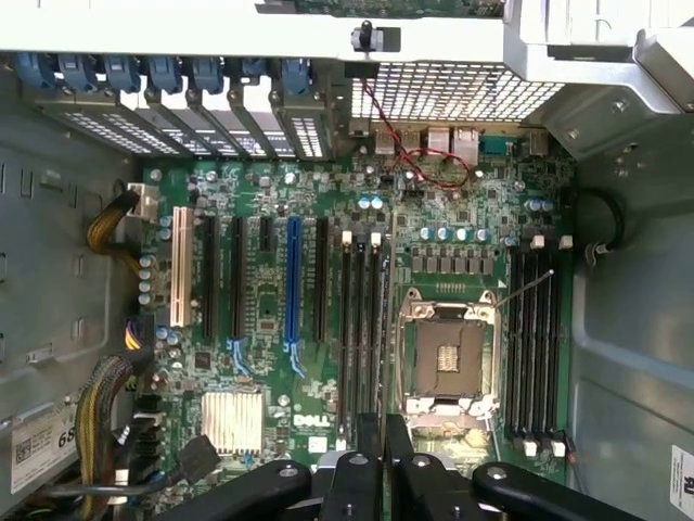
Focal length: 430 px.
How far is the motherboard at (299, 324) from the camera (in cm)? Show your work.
Actual span ~ 30.8 cm
Edge pixels: (155, 334), (569, 306)
Span in the image = sqrt((569 - 155)**2 + (334 - 306)**2) = 415 px
Depth = focal length * actual span / span in the image = 430 * 30.8 / 415 = 31.9 cm
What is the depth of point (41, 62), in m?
0.195
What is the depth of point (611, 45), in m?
0.181
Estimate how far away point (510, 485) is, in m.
0.088
